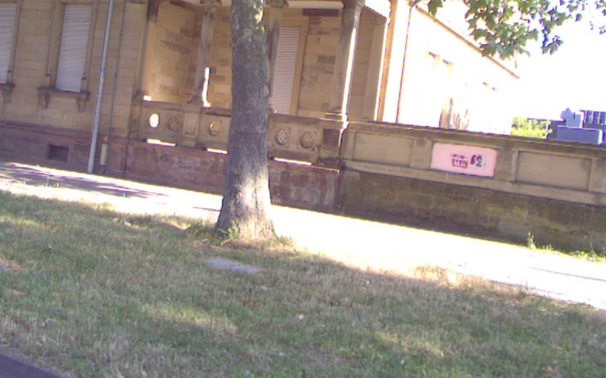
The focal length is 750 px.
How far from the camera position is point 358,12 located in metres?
14.6

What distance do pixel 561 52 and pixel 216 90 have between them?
8987 millimetres

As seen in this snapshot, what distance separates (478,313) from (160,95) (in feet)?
39.7

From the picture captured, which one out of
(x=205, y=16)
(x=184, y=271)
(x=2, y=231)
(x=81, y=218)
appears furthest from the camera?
(x=205, y=16)

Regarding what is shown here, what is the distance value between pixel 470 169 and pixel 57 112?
32.6ft

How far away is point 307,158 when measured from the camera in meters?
14.8

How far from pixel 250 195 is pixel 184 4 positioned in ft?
32.9

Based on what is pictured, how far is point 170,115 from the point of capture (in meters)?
16.4

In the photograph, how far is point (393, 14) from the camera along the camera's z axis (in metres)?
16.0

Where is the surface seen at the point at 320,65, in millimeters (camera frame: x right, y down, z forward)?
(379, -2657, 16763)

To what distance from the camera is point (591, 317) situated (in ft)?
24.2

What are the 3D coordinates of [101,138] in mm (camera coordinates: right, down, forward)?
(-4663, -1137, 16992)

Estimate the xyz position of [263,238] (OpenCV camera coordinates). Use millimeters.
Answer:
(-479, 558, 8948)

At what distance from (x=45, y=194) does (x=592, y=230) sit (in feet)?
29.0

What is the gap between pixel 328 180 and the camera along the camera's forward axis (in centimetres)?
1455

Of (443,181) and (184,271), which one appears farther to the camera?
(443,181)

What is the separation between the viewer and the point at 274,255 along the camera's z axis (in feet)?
28.1

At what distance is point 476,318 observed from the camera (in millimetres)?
7010

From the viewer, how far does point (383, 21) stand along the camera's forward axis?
16.0 metres

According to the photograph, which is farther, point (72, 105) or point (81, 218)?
point (72, 105)

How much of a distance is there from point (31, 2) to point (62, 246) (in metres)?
12.5

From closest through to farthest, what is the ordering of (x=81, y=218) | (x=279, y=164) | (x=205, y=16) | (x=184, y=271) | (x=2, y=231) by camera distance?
(x=184, y=271)
(x=2, y=231)
(x=81, y=218)
(x=279, y=164)
(x=205, y=16)

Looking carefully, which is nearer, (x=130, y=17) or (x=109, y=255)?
(x=109, y=255)
